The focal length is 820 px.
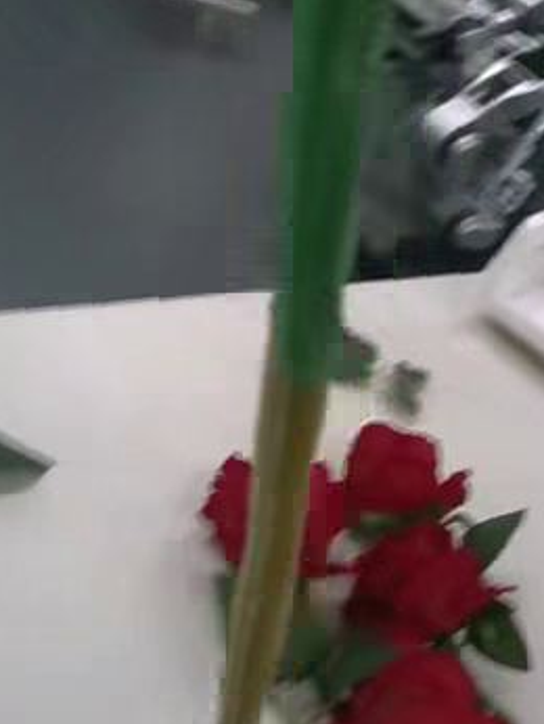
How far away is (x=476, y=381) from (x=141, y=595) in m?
0.480

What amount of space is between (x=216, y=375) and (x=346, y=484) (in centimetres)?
13.0

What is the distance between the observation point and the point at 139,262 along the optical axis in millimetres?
2160

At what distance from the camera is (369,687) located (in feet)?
1.322

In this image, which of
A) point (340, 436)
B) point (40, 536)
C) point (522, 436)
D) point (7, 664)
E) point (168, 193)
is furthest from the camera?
point (168, 193)

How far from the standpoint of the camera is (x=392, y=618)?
0.461 metres

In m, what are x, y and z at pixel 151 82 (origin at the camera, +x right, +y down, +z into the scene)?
(-0.476, -1.104, 3.202)

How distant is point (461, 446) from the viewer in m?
0.715

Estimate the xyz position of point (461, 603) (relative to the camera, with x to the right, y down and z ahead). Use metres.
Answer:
(0.104, 0.134, 0.467)

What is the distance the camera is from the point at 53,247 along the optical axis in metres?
2.013

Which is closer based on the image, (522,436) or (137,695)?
(137,695)

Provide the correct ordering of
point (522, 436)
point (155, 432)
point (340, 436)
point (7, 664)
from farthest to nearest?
point (522, 436) > point (340, 436) > point (155, 432) > point (7, 664)

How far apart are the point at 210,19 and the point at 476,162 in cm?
236.5

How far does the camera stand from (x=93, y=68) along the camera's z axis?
3025 millimetres

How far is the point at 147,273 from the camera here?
2.142 metres

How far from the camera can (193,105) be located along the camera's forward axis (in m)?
3.212

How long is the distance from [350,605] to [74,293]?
60.73 inches

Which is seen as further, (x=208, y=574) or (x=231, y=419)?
(x=231, y=419)

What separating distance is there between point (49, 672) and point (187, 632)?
0.082 metres

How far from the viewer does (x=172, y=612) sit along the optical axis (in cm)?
43.9

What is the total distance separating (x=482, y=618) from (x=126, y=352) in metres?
0.294

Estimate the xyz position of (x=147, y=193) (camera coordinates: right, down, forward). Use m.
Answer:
(-0.379, -0.511, 2.463)

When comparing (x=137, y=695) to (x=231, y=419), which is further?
(x=231, y=419)
